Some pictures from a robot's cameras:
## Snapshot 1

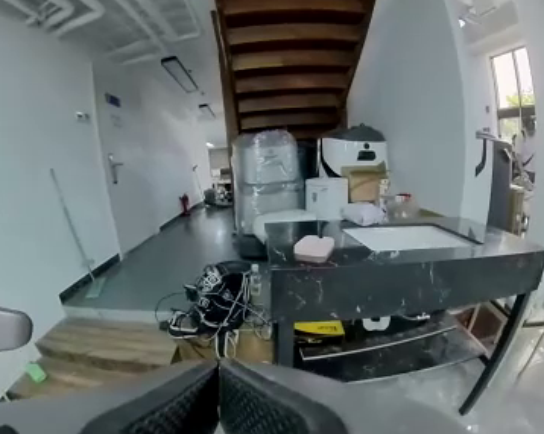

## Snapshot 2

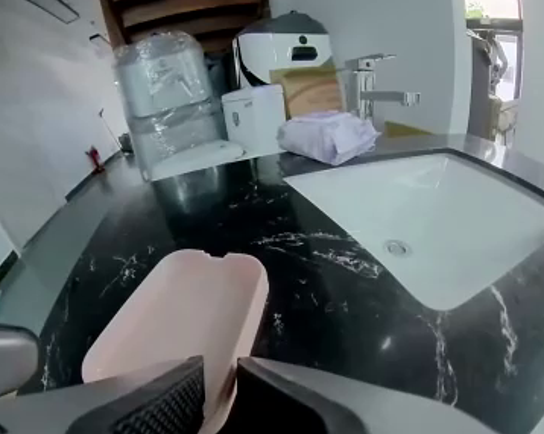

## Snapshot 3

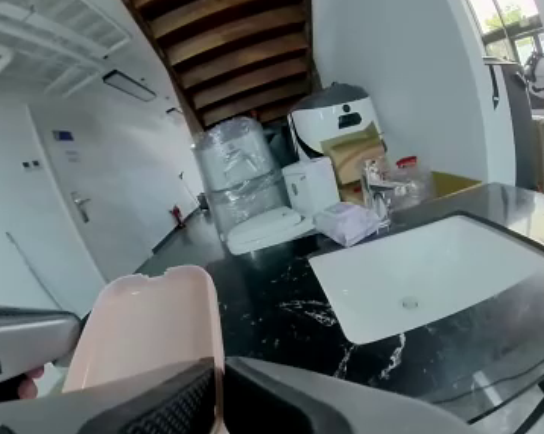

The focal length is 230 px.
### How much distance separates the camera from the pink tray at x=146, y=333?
Approximately 0.12 m.

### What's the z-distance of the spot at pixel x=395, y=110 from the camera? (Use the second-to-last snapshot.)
Approximately 1.12 m.

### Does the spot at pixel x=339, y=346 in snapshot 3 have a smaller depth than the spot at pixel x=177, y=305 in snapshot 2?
Nope.

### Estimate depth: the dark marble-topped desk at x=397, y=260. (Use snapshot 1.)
Approximately 0.56 m.

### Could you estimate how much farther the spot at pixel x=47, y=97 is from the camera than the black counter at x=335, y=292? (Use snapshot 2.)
Approximately 1.71 m.

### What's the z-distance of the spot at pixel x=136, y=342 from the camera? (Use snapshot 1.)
Approximately 1.07 m.

